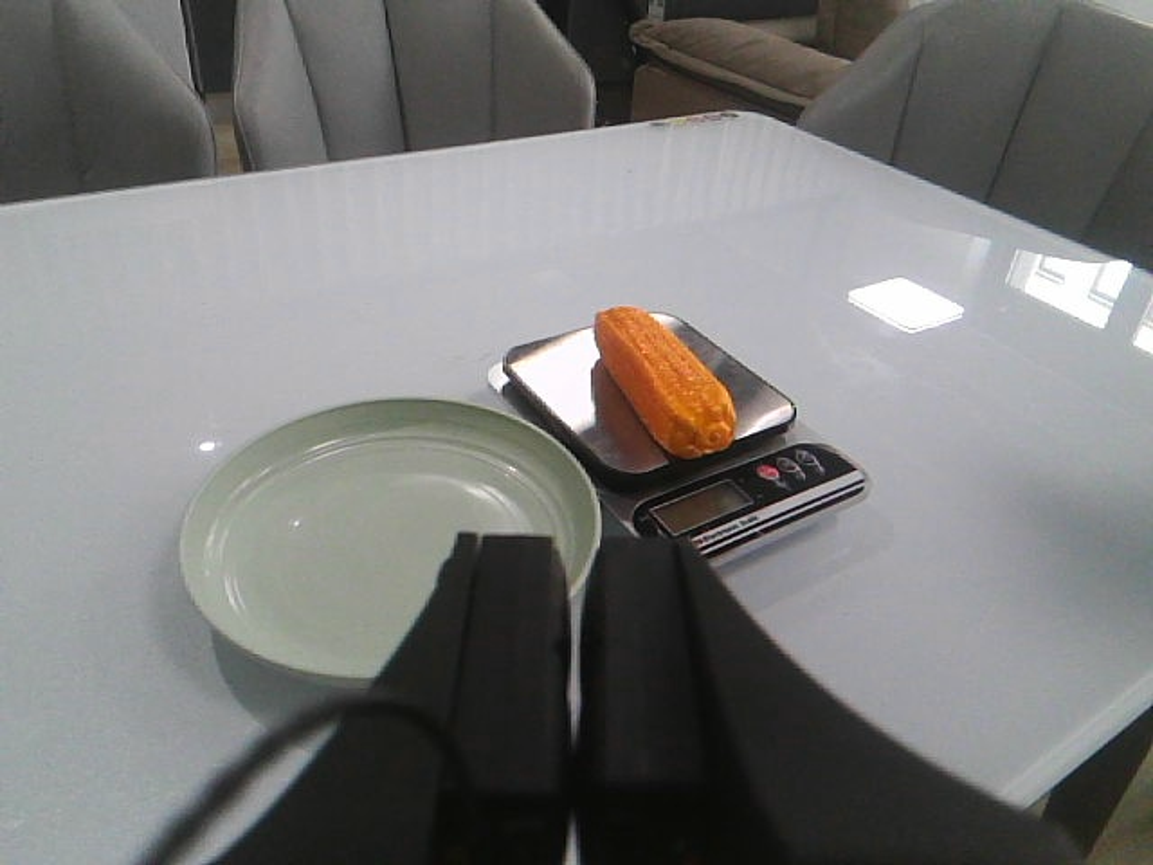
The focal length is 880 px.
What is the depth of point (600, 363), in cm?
54.8
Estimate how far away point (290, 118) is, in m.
1.101
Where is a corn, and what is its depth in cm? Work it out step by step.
Pixel: (681, 404)
Opposite edges: (629, 402), (696, 357)
Apparent size = sqrt((696 - 629)**2 + (402 - 357)**2) = 81 px
True size ~ 4.5 cm
Depth = focal length * true size / apparent size = 880 * 4.5 / 81 = 48.9 cm
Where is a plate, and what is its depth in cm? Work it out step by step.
Pixel: (317, 539)
Opposite edges: (199, 606), (565, 451)
Apparent size = sqrt((565 - 199)**2 + (606 - 451)**2) = 397 px
True size ~ 19.4 cm
Depth = focal length * true size / apparent size = 880 * 19.4 / 397 = 43.0 cm
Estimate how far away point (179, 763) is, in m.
0.350
